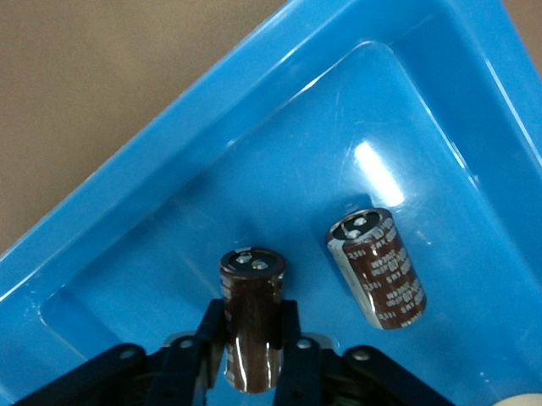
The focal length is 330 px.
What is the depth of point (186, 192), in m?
0.149
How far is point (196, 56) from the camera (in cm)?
13.6
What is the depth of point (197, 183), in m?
0.148
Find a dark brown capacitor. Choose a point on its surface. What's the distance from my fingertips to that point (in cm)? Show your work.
Where the fingertips would meet: pixel (253, 330), depth ≈ 16.4 cm
Dark brown capacitor: pixel (366, 245), depth ≈ 12.7 cm
Forward = object depth - fingertip depth = 12.7 - 16.4 = -3.7 cm
Right of the fingertips ≈ 4.6 cm
Down from the fingertips ≈ -4.7 cm
Distance = √(forward² + right² + down²) = √((-3.7)² + 4.6² + (-4.7)²) = 7.5 cm
